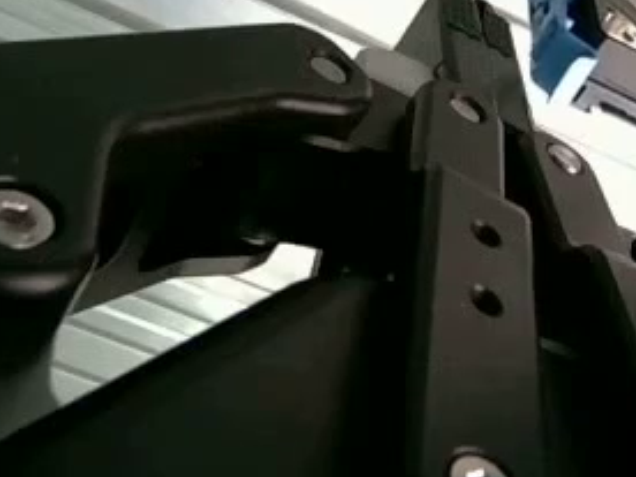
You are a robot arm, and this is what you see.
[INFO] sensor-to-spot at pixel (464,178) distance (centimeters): 10.3
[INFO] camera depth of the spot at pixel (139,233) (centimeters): 10.2
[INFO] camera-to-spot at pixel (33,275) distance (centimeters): 7.2
